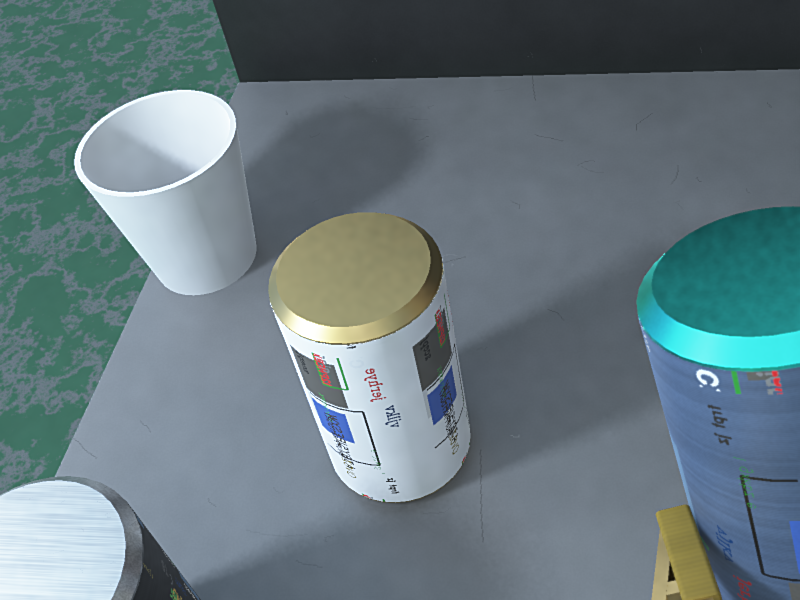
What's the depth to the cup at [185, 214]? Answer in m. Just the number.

0.454

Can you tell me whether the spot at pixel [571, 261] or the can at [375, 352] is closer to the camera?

can at [375, 352]

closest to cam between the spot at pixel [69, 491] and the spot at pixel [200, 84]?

spot at pixel [69, 491]

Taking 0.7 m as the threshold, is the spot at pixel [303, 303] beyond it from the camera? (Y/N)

N

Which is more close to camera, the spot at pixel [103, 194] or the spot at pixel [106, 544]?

spot at pixel [106, 544]

